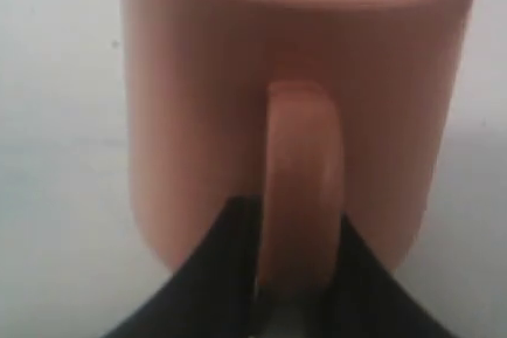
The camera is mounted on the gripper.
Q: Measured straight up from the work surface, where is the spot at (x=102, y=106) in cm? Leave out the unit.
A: 0.0
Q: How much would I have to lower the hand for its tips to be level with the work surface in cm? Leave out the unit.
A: 3.8
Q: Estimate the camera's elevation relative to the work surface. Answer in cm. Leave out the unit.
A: 13.0
